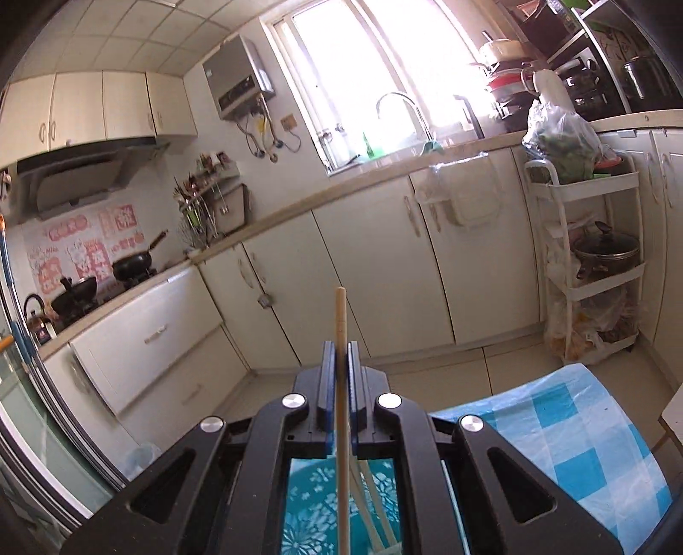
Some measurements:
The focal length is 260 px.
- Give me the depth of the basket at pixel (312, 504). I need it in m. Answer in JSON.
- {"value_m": 0.142}
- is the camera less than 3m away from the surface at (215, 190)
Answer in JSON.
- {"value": true}
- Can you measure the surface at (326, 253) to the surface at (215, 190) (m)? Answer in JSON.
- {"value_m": 1.066}
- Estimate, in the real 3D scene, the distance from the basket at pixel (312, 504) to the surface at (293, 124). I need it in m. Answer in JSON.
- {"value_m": 1.613}
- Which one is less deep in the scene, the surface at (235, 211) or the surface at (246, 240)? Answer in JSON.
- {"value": "surface at (246, 240)"}
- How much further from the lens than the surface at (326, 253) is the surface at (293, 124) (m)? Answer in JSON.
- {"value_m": 0.329}
